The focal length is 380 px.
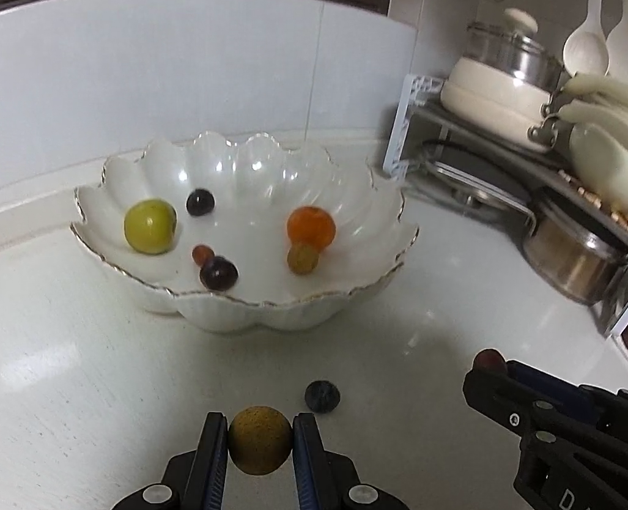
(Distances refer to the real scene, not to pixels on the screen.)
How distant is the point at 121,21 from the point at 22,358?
12.56 inches

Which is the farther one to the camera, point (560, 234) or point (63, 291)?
point (560, 234)

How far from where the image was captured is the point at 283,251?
0.35 meters

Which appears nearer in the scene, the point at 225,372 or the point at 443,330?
the point at 225,372

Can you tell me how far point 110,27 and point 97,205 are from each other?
0.18 meters

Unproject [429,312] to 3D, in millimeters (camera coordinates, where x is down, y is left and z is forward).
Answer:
(49, -106, 330)

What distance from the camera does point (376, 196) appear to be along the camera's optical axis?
36.6 cm

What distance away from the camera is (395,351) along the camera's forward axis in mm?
282

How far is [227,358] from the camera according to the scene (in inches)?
9.71

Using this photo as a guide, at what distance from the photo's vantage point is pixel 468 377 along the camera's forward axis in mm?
160

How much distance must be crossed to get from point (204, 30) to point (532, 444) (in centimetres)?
42.7

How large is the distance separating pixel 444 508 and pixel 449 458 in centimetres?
3.6

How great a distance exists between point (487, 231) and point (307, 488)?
511mm

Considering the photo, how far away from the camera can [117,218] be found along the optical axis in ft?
1.00

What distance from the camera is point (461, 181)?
17.89 inches

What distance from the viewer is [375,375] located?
25.9 cm

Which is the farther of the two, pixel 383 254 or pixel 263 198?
pixel 263 198

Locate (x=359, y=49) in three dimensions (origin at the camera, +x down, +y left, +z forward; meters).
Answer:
(-0.291, -0.072, 0.473)

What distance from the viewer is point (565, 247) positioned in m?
0.40

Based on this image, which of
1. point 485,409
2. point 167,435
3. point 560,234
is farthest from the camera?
point 560,234

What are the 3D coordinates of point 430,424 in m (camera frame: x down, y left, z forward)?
(0.112, -0.084, 0.232)

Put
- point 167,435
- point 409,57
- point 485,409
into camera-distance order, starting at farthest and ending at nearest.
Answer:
point 409,57 > point 167,435 > point 485,409

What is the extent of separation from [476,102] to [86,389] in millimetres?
507
